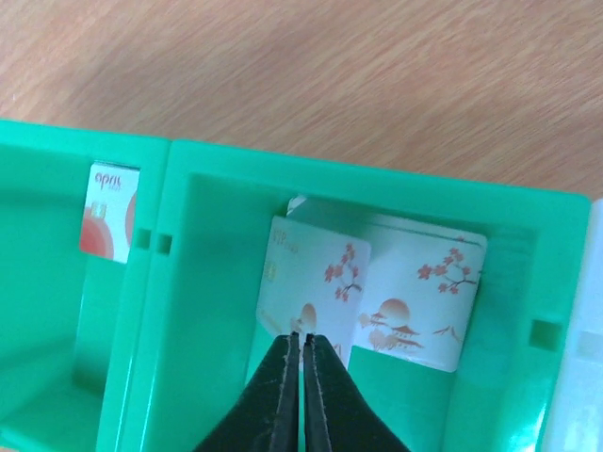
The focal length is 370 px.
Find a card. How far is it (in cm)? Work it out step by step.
Location: (315, 266)
Edges: (261, 280), (359, 301)
Size in pixels = √((359 - 261)² + (301 - 280)²) = 100 px
Physical size ≈ 4.8 cm
Depth = focal length × physical size / size in pixels = 370 × 4.8 / 100 = 17.8 cm
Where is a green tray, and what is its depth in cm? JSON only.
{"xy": [152, 343], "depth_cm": 12.2}
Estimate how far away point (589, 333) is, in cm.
8.5
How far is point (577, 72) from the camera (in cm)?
15.3
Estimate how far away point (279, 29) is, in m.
0.195
